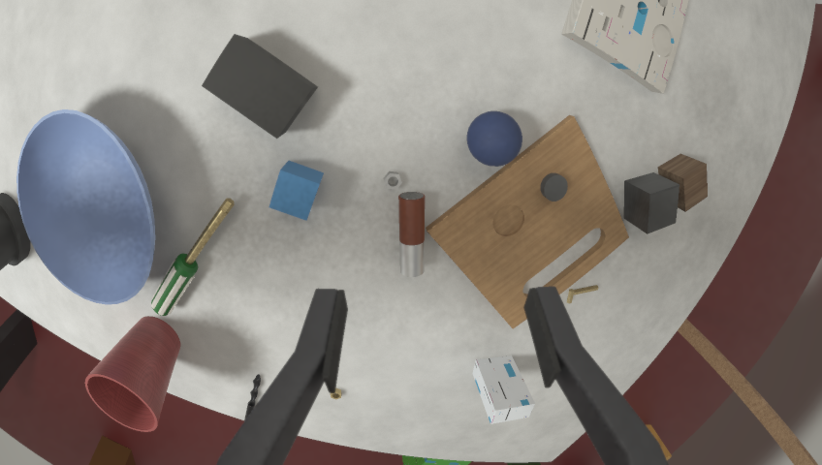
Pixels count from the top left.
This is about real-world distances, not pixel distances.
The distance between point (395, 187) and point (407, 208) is 21 millimeters.
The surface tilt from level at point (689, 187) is 1°.
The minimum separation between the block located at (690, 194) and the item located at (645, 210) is 9 millimeters.
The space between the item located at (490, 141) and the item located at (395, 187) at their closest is 58 millimeters.
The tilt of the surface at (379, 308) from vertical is 90°.
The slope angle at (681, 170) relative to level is 90°.
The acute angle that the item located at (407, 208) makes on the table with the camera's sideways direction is 90°.
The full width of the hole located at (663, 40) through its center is 32 millimeters.
